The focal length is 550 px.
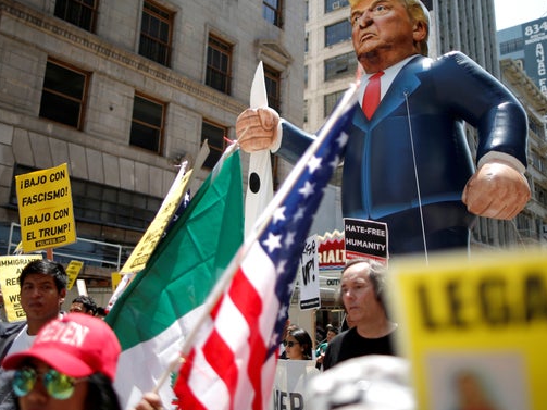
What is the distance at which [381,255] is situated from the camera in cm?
348

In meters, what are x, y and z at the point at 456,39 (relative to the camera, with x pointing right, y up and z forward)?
(12.60, 11.41, 37.85)

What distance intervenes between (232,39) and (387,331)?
58.4 feet

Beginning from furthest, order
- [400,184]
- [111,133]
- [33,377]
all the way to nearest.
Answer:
[111,133]
[400,184]
[33,377]

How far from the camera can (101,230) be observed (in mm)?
14858

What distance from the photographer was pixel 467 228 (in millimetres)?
3196

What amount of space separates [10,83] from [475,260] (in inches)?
578

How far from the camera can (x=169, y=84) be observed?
55.9ft

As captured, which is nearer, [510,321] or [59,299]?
[510,321]

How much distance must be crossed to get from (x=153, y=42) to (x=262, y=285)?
54.0ft

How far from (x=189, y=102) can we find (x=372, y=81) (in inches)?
578

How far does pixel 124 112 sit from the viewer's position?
15827 millimetres

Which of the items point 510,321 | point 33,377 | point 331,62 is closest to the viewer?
point 510,321

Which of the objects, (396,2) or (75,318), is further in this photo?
(396,2)

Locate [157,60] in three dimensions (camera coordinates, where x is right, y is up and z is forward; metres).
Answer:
(-3.67, 4.56, 17.14)

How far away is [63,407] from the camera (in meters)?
1.77

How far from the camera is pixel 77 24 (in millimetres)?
15247

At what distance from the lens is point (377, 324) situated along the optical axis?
2.90 metres

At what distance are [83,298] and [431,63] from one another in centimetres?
431

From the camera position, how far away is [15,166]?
43.7 feet

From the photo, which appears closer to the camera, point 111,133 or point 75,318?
point 75,318

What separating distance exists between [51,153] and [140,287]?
12037 mm

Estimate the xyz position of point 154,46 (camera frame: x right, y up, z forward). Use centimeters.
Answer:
(-374, 501, 1716)
